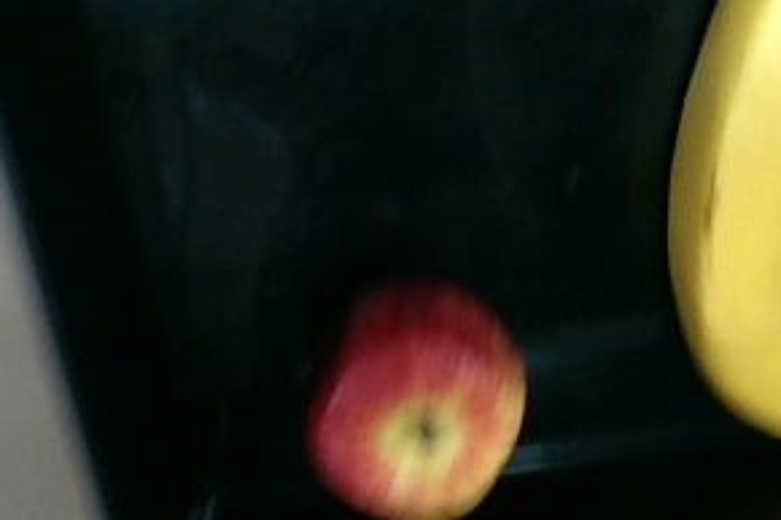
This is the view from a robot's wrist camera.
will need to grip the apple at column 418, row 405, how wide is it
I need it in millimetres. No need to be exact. Measured across, the apple at column 418, row 405 comes to 63 millimetres.
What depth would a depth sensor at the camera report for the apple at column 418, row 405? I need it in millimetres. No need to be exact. The apple at column 418, row 405 sits 317 millimetres from the camera.
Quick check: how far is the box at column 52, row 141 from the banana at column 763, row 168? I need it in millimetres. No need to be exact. The distance separating the box at column 52, row 141 and the banana at column 763, row 168 is roughly 210 millimetres.
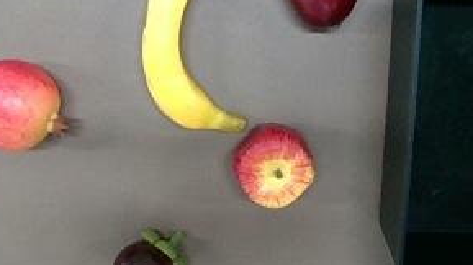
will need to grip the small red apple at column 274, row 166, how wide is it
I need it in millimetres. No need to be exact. Measured across, the small red apple at column 274, row 166 comes to 66 millimetres.
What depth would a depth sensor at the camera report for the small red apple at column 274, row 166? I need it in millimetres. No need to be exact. The small red apple at column 274, row 166 sits 522 millimetres from the camera.
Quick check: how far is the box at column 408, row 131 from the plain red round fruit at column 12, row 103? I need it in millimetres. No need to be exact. The distance separating the box at column 408, row 131 and the plain red round fruit at column 12, row 103 is roughly 312 millimetres.
